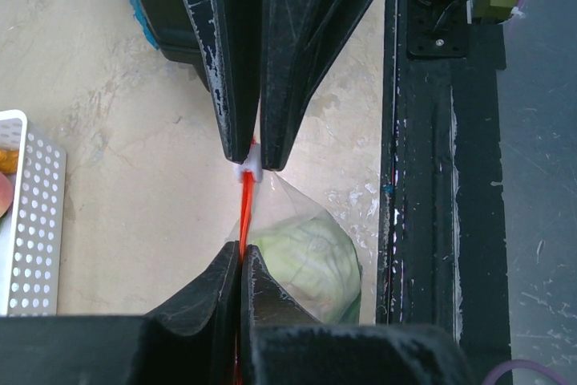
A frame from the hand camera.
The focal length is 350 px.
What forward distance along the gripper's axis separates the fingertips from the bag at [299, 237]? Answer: Still 6.2 centimetres.
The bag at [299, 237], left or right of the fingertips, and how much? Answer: Around 3.5 centimetres right.
